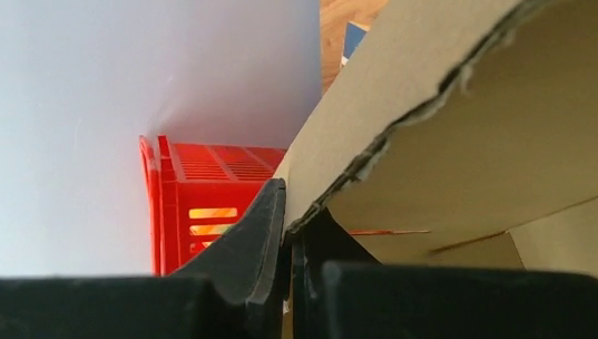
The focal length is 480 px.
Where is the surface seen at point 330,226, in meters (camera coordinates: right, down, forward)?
(0.006, 0.012, 0.102)

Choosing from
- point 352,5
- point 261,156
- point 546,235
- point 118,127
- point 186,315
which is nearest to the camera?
point 186,315

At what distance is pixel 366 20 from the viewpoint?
20.88 inches

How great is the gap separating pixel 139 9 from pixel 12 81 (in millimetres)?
199

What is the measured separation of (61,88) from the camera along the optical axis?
65.4 centimetres

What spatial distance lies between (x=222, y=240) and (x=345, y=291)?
0.205 feet

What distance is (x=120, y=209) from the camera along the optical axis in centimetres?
70.6

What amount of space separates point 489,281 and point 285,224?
0.251 feet

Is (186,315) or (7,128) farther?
(7,128)

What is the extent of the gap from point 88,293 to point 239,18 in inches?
28.27

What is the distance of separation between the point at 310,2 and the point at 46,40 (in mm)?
388

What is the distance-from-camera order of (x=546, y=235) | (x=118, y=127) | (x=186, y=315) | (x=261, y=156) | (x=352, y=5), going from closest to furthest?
(x=186, y=315), (x=546, y=235), (x=352, y=5), (x=261, y=156), (x=118, y=127)

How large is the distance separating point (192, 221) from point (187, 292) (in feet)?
1.31

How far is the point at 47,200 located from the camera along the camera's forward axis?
675 mm

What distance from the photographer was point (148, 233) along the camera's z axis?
0.72 m

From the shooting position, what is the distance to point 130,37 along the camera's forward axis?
66.8 centimetres

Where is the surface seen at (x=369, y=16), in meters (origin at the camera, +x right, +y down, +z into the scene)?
(0.078, -0.172, 0.525)

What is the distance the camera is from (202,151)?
24.59 inches

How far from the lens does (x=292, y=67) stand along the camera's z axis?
74.3 centimetres

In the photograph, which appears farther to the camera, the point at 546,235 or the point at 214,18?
the point at 214,18

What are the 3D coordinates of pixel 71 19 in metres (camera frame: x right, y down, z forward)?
(-0.317, -0.209, 0.642)

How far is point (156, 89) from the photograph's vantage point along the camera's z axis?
69.1cm

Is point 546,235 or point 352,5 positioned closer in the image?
point 546,235
